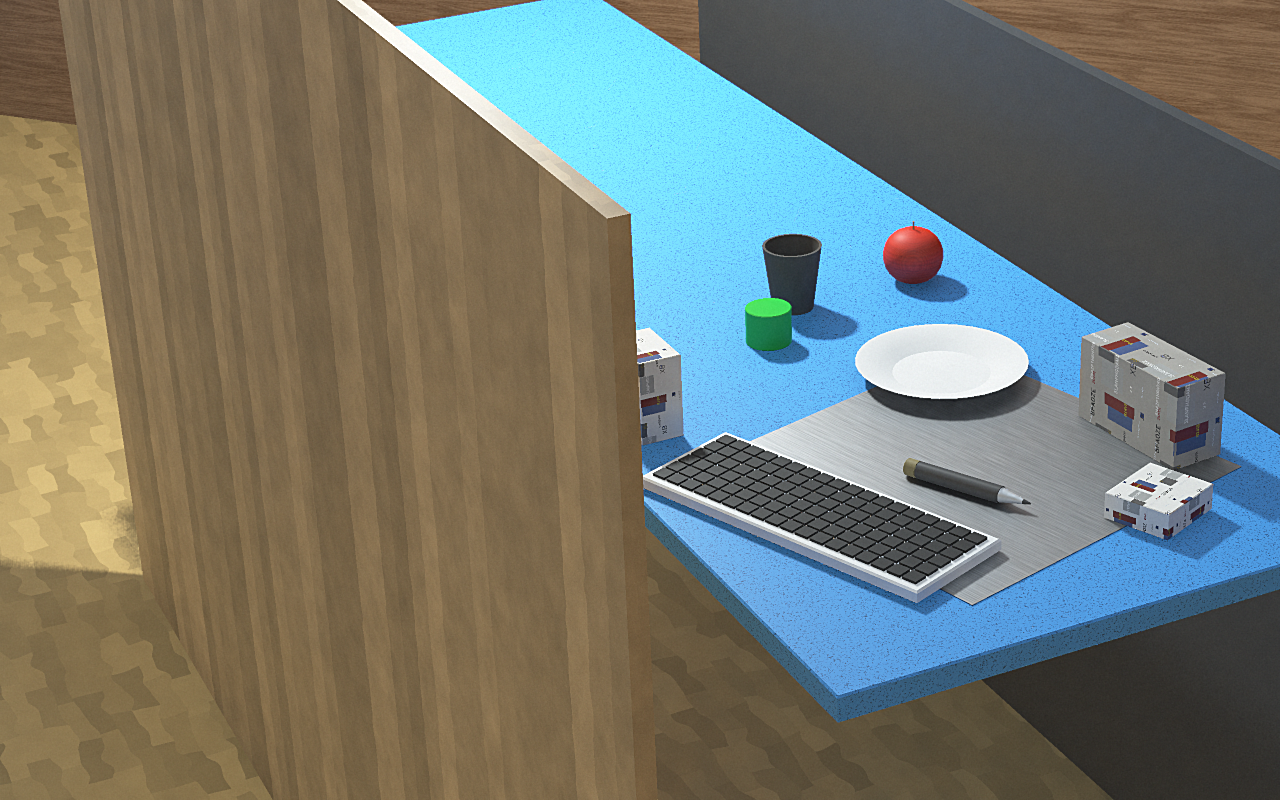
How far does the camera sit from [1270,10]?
15.935 feet

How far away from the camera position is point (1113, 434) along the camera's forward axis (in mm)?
2685

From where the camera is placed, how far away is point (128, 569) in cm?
425.4

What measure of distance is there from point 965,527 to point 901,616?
0.16 metres

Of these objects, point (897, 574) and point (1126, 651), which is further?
point (1126, 651)

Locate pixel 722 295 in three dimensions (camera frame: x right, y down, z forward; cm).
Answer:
(9.8, -12.4, 305.0)

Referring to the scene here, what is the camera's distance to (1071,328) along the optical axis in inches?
115.30

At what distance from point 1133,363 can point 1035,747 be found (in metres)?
1.19

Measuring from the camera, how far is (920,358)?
2.86m

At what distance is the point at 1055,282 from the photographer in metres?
3.40

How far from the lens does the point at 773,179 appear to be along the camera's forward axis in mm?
3375

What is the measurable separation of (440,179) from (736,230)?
3.138 ft

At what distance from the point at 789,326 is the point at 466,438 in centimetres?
60.2

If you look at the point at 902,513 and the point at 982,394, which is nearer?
the point at 902,513

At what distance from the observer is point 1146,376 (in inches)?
102.77

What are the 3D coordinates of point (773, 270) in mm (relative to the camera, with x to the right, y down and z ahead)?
(154, -149, 2968)

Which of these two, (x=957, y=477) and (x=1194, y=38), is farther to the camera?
(x=1194, y=38)
